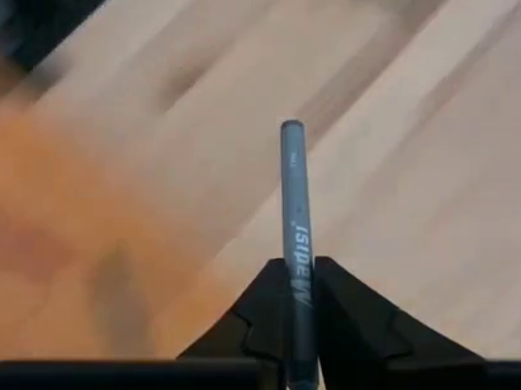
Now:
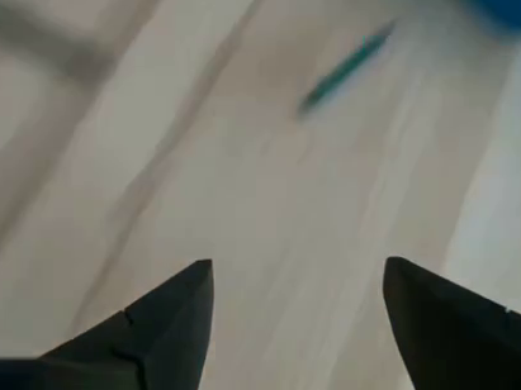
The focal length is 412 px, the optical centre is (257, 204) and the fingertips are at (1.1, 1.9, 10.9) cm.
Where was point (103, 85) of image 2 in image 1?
[425, 25]
